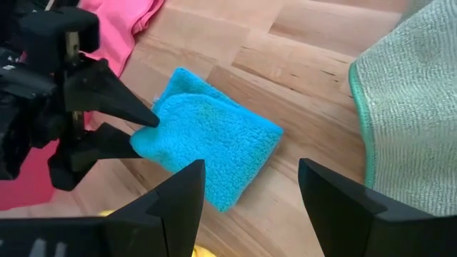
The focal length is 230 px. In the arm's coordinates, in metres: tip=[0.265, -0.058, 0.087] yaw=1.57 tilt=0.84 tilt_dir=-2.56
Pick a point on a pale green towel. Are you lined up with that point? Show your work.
Pale green towel: at (403, 72)
Where the gripper would land if lowered vertically: (309, 184)
Gap right in the picture: about 0.073 m
Gap up in the picture: about 0.060 m
Picture right, in the arm's axes = (cos(yaw), sin(yaw)) = (cos(1.57), sin(1.57)) = (0.001, 1.000)
Picture up, in the arm's axes = (-sin(yaw), cos(yaw)) = (-1.000, 0.001)
Move = gap right * picture right + gap up * picture up = 0.073 * (0.001, 1.000) + 0.060 * (-1.000, 0.001) = (-0.060, 0.073) m
Target = tip + move = (0.265, -0.058) + (-0.060, 0.073) = (0.205, 0.015) m
Length of the move = sqrt((-0.060)^2 + 0.073^2) = 0.094 m
Lined up (within 0.02 m)? 0.094 >= 0.02, so no
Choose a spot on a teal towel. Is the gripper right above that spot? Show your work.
Teal towel: at (210, 130)
Where the gripper would land if lowered vertically: (309, 184)
Gap right in the picture: about -0.076 m
Gap up in the picture: about 0.049 m
Picture right, in the arm's axes = (cos(yaw), sin(yaw)) = (cos(1.57), sin(1.57)) = (0.001, 1.000)
Picture up, in the arm's axes = (-sin(yaw), cos(yaw)) = (-1.000, 0.001)
Move = gap right * picture right + gap up * picture up = -0.076 * (0.001, 1.000) + 0.049 * (-1.000, 0.001) = (-0.049, -0.076) m
Target = tip + move = (0.265, -0.058) + (-0.049, -0.076) = (0.216, -0.134) m
Length of the move = sqrt((-0.049)^2 + (-0.076)^2) = 0.090 m
Lined up (within 0.02 m)? 0.090 >= 0.02, so no
